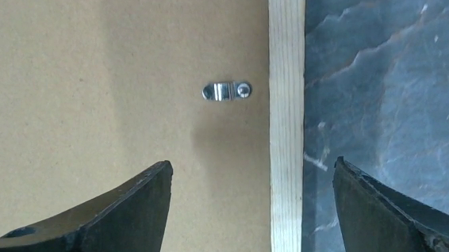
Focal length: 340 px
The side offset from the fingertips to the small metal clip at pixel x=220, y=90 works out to 0.015m to the left.
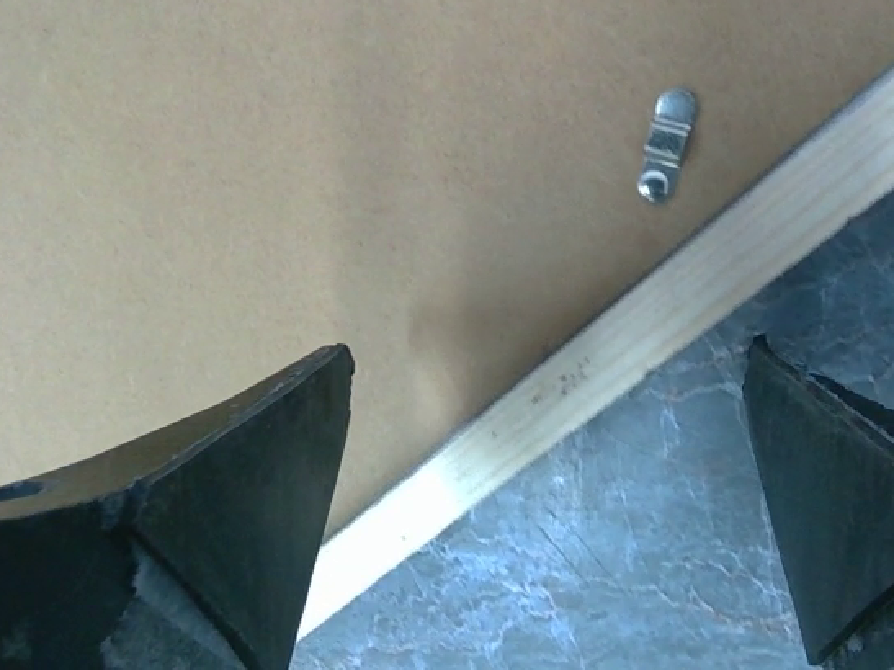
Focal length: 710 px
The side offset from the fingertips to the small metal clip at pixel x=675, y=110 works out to 0.027m to the right.
